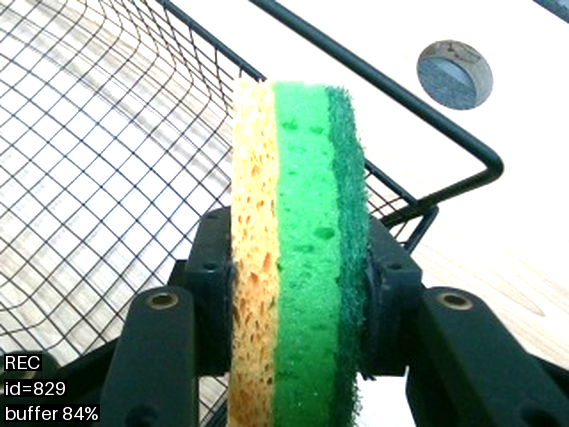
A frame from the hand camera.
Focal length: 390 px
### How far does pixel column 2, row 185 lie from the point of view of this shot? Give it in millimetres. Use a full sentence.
From the viewpoint of this photo, pixel column 2, row 185 is 188mm away.

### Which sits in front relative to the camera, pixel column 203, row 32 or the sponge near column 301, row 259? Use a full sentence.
In the comparison between pixel column 203, row 32 and the sponge near column 301, row 259, the closer to the camera is the sponge near column 301, row 259.

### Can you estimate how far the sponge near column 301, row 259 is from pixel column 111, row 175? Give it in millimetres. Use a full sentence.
In the real scene, pixel column 111, row 175 and the sponge near column 301, row 259 are separated by 159mm, point to point.

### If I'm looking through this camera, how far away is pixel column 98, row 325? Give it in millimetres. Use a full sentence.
Relative to the camera, pixel column 98, row 325 sits at a depth of 181mm.

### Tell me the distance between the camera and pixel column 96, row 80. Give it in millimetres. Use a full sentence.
In this image, the depth of pixel column 96, row 80 is roughly 210mm.

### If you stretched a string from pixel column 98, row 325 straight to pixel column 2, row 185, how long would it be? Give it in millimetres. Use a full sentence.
Pixel column 98, row 325 and pixel column 2, row 185 sit about 89mm from each other.

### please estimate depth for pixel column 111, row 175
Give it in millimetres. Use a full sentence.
The range from the camera to pixel column 111, row 175 is 198mm.

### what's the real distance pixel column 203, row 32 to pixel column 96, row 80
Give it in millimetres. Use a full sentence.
Measured point to point, pixel column 203, row 32 and pixel column 96, row 80 are 103mm apart.

